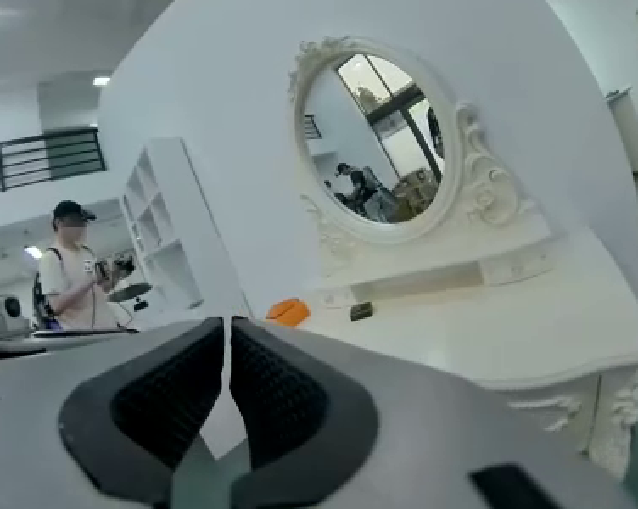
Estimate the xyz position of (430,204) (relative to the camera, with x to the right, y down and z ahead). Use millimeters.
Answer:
(340, -138, 793)

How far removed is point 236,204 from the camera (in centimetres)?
122.7

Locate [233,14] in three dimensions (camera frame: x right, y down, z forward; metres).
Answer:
(-0.299, -1.038, 0.769)

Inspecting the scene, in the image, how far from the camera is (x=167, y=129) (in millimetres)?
1339

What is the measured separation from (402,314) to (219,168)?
1044 millimetres

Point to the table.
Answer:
(501, 335)

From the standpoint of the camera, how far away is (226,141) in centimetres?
109.5

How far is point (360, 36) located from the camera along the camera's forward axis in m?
0.63

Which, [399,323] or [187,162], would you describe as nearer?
[399,323]

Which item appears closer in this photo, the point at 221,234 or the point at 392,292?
the point at 392,292

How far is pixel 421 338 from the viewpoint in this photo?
0.63 metres

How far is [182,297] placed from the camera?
171.6 centimetres

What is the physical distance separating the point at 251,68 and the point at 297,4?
1.059 feet

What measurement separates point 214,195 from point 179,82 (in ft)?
2.42

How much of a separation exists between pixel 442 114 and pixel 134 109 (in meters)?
2.16

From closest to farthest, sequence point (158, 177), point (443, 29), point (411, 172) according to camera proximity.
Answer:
point (443, 29) < point (411, 172) < point (158, 177)

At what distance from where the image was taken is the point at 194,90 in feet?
3.52

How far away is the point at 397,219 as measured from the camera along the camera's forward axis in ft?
2.85
